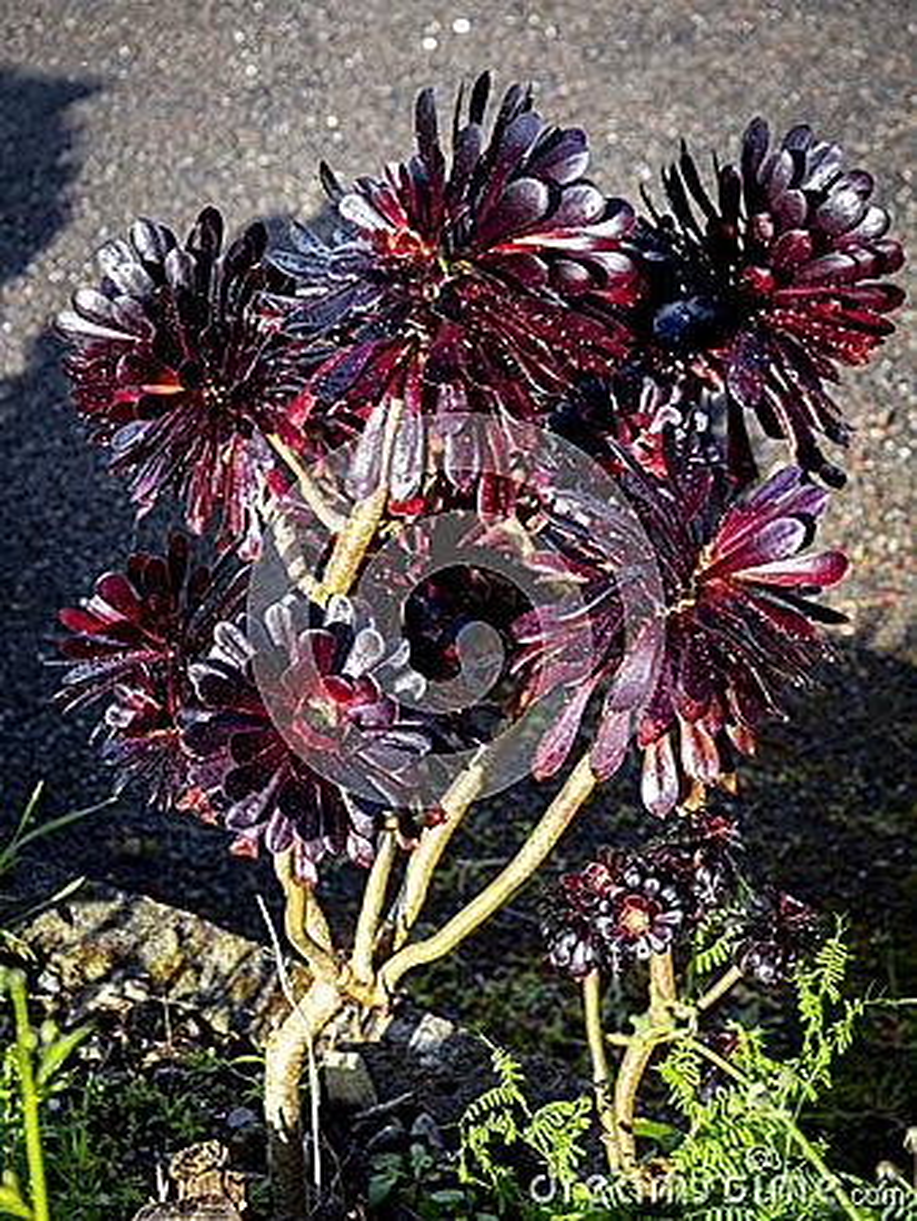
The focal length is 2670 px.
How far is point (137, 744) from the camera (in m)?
1.320
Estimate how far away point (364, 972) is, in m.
1.493
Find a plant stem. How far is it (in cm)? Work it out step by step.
Position in the image: (500, 883)
Endpoints: (383, 997), (592, 774)
Size in the image = √((592 - 383)² + (997 - 774)²) = 306 px
Physical size ≈ 15.2 cm
Depth = focal length × physical size / size in the image = 2670 × 15.2 / 306 = 132.6 cm
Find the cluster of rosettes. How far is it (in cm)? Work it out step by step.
Position in the image: (446, 359)
Endpoints: (71, 619), (893, 286)
Size in the image = √((893 - 71)² + (619 - 286)²) = 887 px
Physical size ≈ 40.1 cm
Depth = focal length × physical size / size in the image = 2670 × 40.1 / 887 = 120.7 cm
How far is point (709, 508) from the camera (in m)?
1.201
